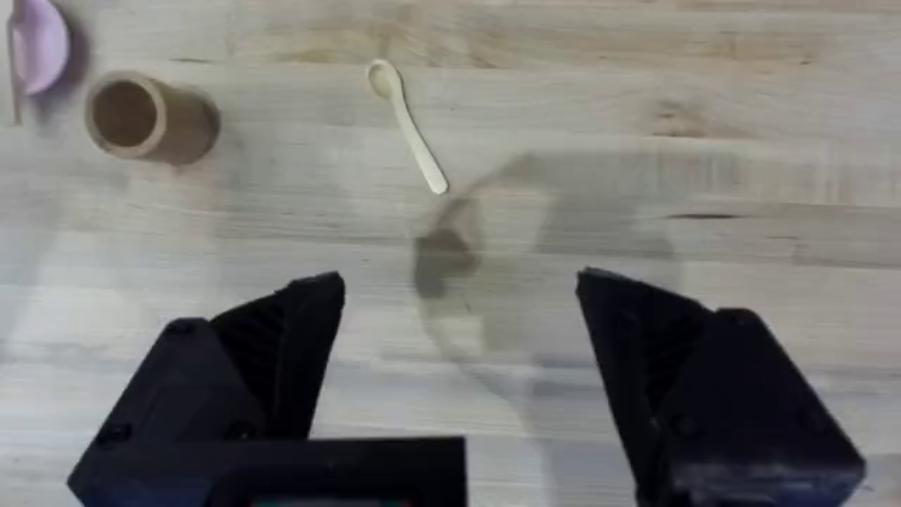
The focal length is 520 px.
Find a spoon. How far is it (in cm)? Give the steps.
Position in the image: (383, 76)
Opposite edges: (375, 60), (441, 194)
Span in the image = √((441 − 375)² + (194 − 60)²) = 149 px
Actual span ≈ 11.2 cm
Distance from the camera = focal length × actual span / span in the image = 520 × 11.2 / 149 = 39.1 cm
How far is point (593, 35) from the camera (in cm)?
38.0
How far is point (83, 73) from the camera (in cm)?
39.7
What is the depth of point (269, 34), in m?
0.389
